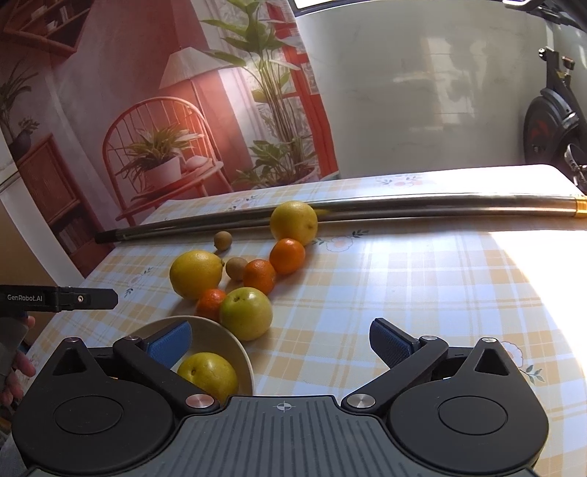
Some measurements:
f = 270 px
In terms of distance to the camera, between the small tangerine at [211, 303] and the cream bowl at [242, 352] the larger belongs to the small tangerine.
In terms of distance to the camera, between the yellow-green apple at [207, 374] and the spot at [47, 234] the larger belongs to the spot at [47, 234].
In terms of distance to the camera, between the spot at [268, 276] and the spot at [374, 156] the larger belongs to the spot at [374, 156].
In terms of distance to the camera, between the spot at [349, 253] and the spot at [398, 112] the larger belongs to the spot at [398, 112].
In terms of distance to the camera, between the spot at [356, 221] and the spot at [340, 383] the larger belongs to the spot at [356, 221].
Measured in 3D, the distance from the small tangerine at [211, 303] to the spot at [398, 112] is 1291 millimetres.
